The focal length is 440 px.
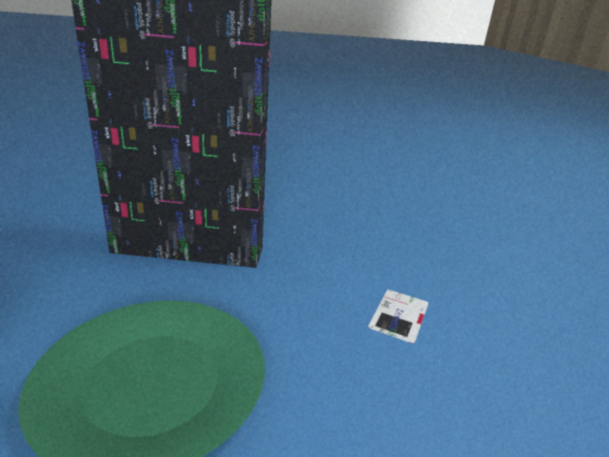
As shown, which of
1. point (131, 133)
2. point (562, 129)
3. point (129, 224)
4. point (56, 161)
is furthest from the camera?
point (562, 129)

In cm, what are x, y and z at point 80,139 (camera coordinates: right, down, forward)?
(-51.7, -20.5, 101.9)

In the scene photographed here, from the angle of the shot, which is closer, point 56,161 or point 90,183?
point 90,183

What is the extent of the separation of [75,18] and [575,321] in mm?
676

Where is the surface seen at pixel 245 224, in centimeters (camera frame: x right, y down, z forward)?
(-7.7, -0.6, 57.0)

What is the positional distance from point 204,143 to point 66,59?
1.849 meters

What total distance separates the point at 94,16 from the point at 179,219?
0.802ft

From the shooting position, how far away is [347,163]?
1.015m

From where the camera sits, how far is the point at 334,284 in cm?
58.1

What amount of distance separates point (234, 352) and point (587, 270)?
54.5cm

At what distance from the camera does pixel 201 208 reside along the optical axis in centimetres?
56.4

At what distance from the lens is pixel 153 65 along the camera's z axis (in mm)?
486

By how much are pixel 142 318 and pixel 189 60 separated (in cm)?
28.4

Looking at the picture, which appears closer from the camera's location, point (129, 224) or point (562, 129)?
point (129, 224)

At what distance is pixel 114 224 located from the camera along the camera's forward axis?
1.913ft

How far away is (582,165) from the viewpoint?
1.143 m

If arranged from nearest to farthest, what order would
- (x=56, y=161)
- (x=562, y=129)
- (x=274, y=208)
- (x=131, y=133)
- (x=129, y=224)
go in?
(x=131, y=133)
(x=129, y=224)
(x=274, y=208)
(x=56, y=161)
(x=562, y=129)

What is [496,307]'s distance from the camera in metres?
0.562

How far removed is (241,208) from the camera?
56.0 centimetres

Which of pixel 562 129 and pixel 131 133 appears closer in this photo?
pixel 131 133

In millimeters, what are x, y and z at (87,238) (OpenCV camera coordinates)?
(-313, 14, 635)

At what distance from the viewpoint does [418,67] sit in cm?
270.2

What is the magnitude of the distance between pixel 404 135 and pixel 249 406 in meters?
1.036
